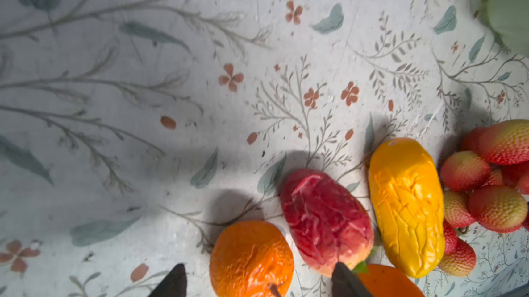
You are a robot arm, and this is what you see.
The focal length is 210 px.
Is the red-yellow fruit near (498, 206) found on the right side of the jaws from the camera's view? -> yes
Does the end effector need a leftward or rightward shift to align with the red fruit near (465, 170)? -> right
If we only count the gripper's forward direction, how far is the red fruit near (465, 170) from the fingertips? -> 110 millimeters
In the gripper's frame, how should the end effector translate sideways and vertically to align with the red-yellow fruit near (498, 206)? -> right by 210 millimeters; down by 30 millimeters
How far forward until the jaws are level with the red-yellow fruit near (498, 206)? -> 79 millimeters
